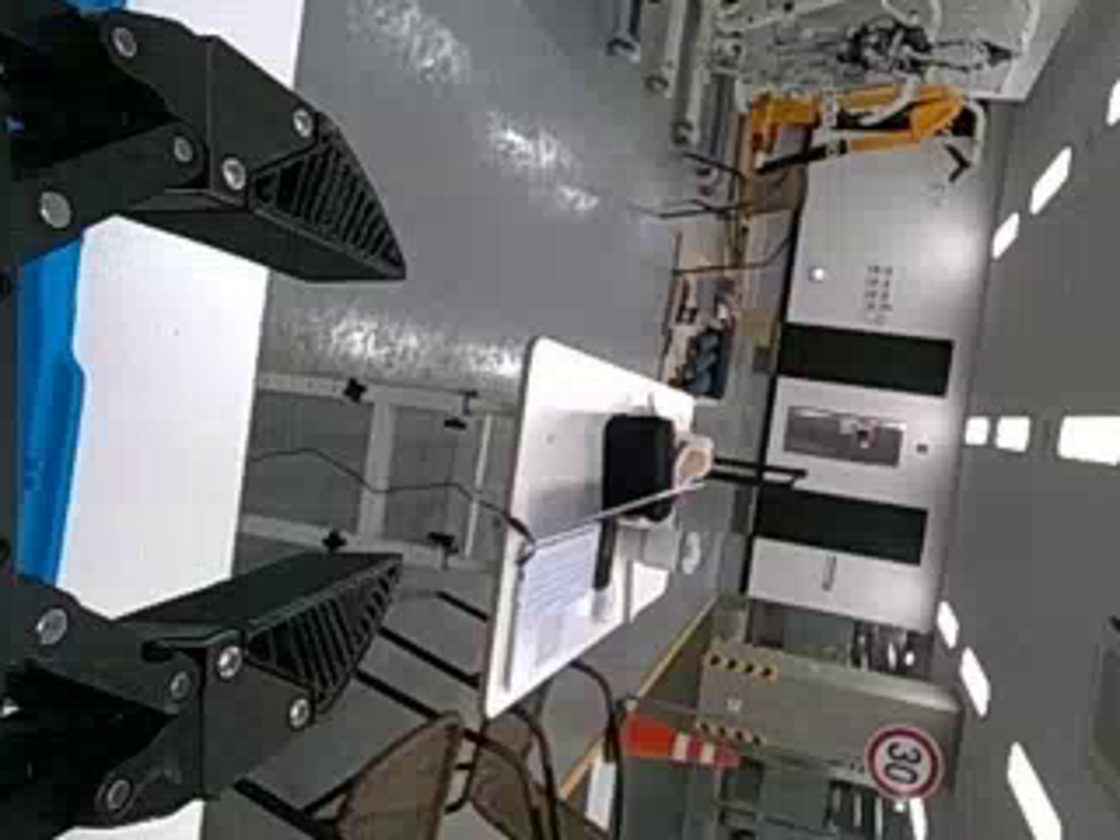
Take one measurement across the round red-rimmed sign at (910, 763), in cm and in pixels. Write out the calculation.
Actual size ≈ 42.6 cm
Edge pixels: (869, 763), (943, 763)
Size in the image = 943 − 869 = 74 px
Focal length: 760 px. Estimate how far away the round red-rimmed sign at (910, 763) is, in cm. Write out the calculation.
Distance from the camera = focal length × actual size ÷ size in the image = 760 × 42.6 ÷ 74 = 437.5 cm
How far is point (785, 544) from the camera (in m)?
9.666
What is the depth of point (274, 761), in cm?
176.3
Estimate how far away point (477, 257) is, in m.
2.419
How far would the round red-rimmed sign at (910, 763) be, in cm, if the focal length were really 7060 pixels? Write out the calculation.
Distance from the camera = focal length × actual size ÷ size in the image = 7060 × 42.6 ÷ 74 = 4064.3 cm
